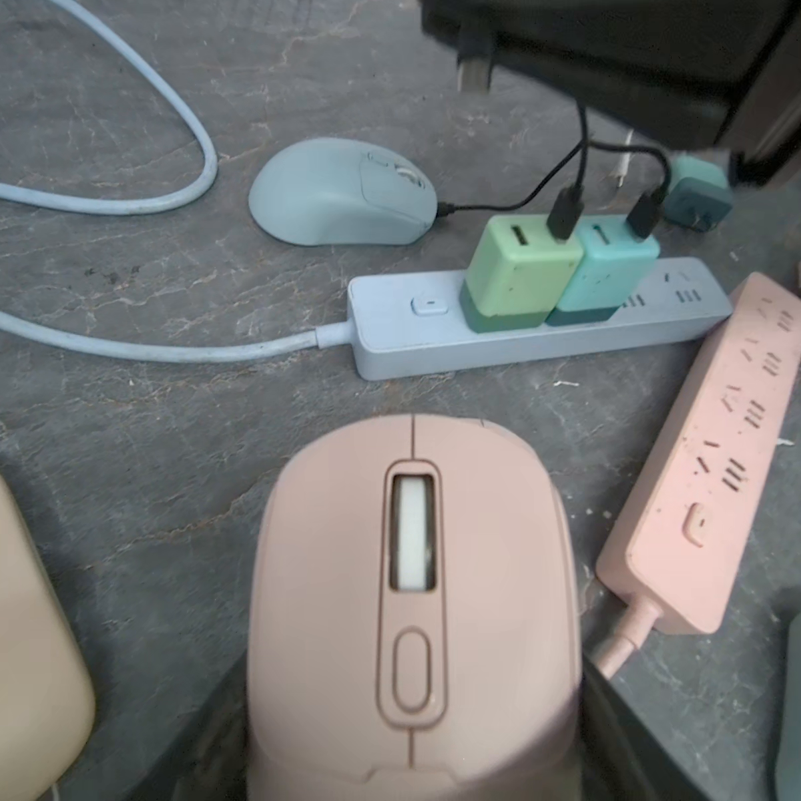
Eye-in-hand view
**Which side of the pink mouse at x=411, y=590 is the inner side, facing the teal charger at x=605, y=266, in the image, right or left?**
right

**If this image were rotated 180 degrees, on which side of the pink mouse at x=411, y=590 would the pink power strip at x=724, y=444 be, right or left?**
left

**Starting above the pink power strip at x=724, y=444, does the gripper need to move left in the image to reach the pale blue wireless mouse at x=342, y=195?**
yes

**For someone opposite the camera, to bring the pale blue wireless mouse at x=342, y=195 closer to the green charger at x=520, y=272, should I say move it to your right or left?**
left

**If the robot exchanged the positions of the blue power strip at x=398, y=340 and the green charger at x=520, y=272, would the blue power strip at x=398, y=340 appear on the left or right of the green charger at x=520, y=272?**
right

**Would the camera flash's light be weaker by the time it reached the pink mouse at x=411, y=590 than at the teal charger at x=605, y=266?**
no

